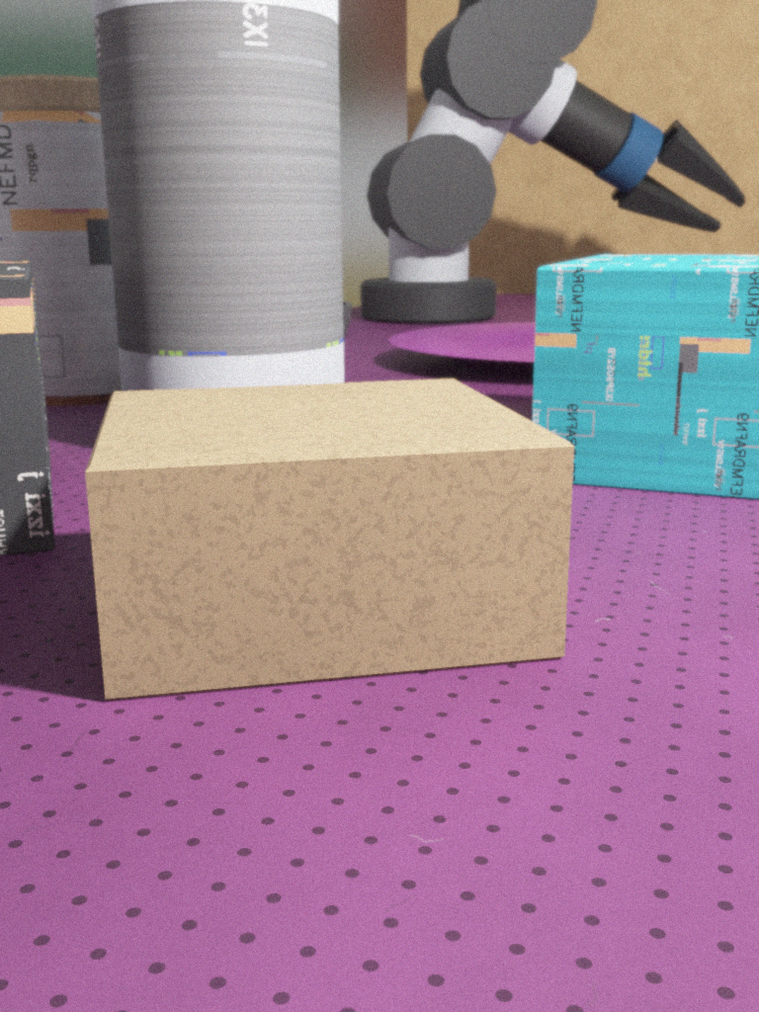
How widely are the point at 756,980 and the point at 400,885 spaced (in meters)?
0.04

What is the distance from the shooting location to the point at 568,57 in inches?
45.34

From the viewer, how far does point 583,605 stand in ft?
0.77

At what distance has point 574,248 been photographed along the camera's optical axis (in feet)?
3.95

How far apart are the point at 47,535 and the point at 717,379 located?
20.4 centimetres

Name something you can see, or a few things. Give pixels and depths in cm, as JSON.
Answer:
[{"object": "box", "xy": [323, 535], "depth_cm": 18.7}]

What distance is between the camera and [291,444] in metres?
0.19

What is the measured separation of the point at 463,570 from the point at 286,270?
0.20 meters

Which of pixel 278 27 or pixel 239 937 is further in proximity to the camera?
pixel 278 27

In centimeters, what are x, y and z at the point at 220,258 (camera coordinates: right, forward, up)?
(-5.5, 35.0, 8.6)

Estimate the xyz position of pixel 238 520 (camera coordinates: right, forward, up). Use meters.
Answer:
(-0.025, 0.183, -0.003)

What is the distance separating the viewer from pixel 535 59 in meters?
0.84

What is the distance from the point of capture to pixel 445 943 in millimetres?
124

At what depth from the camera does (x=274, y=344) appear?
0.36m

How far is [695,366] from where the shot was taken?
315 millimetres

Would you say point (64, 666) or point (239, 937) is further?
point (64, 666)

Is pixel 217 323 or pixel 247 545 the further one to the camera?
pixel 217 323
